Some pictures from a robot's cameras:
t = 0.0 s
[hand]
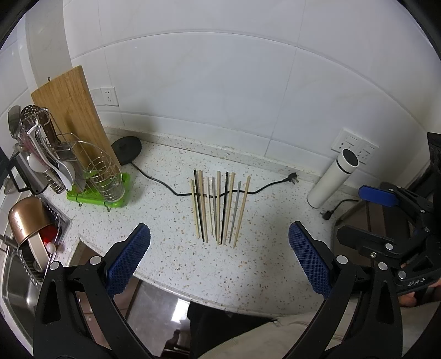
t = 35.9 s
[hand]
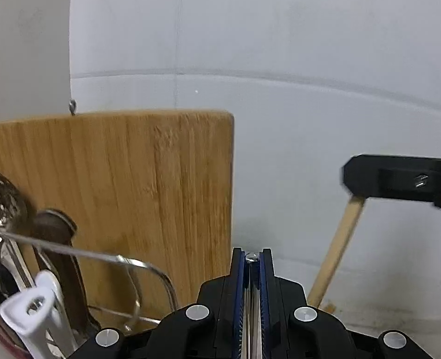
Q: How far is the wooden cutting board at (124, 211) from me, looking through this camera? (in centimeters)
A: Estimated at 21.6 cm.
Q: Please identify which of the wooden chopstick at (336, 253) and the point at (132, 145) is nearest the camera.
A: I'd say the wooden chopstick at (336, 253).
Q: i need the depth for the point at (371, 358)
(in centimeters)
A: Somewhere near 5.8 cm.
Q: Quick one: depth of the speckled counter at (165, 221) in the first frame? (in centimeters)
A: 46.4 cm.
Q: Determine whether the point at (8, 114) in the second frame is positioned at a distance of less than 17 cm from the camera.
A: No.
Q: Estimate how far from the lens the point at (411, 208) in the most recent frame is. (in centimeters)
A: It's about 36.3 cm away.
